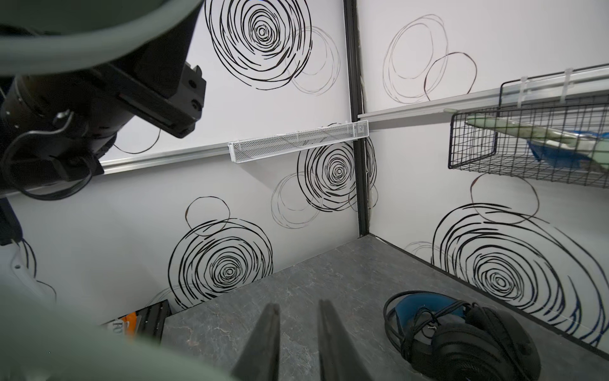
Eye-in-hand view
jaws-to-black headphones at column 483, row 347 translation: 260 millimeters right, 229 millimeters down, 107 millimeters forward
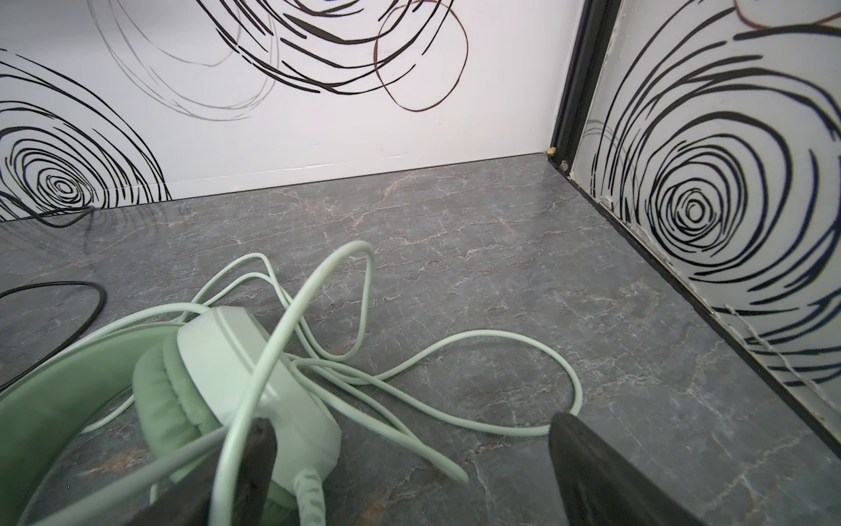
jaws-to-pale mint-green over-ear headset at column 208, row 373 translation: 76 millimeters left, 1 millimeter up, 22 millimeters forward
